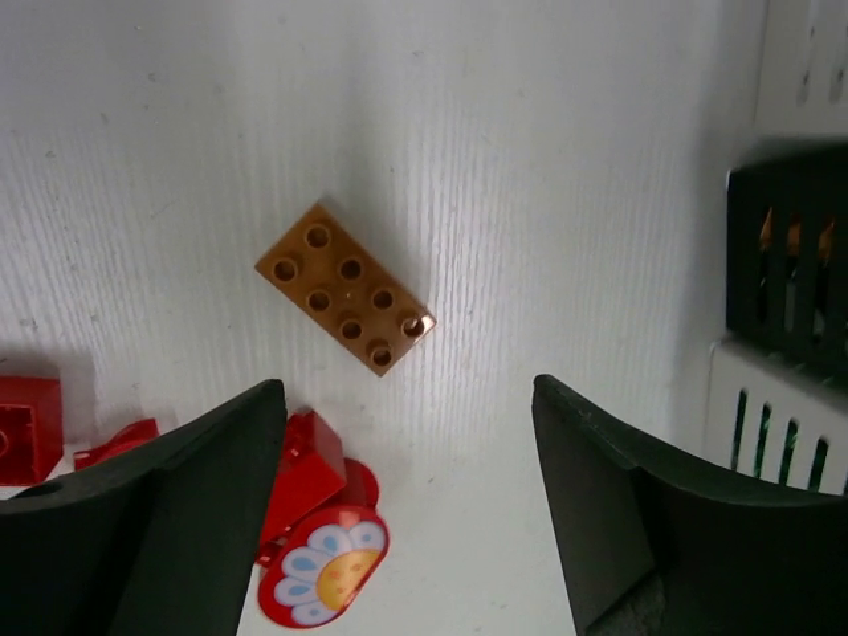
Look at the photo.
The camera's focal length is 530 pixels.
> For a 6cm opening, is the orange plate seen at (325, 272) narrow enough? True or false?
true
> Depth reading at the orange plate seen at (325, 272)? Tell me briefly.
About 18.5cm.
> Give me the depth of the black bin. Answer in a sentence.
That's 19.4cm.
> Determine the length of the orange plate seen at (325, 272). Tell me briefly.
Somewhere around 6.2cm.
